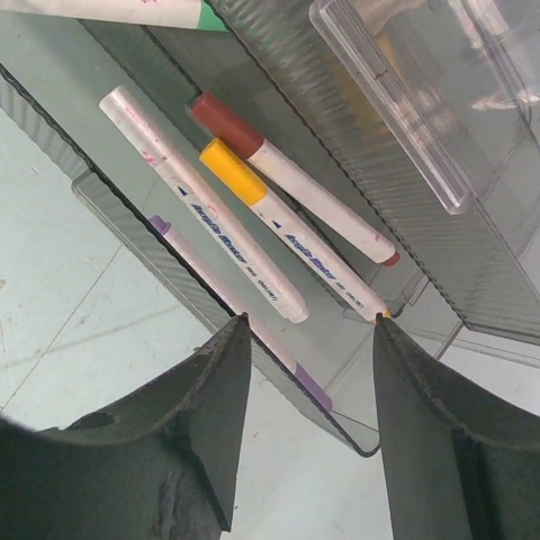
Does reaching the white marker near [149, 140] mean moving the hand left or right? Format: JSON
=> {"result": "left"}
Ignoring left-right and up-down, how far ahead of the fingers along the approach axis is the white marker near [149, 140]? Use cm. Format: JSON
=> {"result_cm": 7.0}
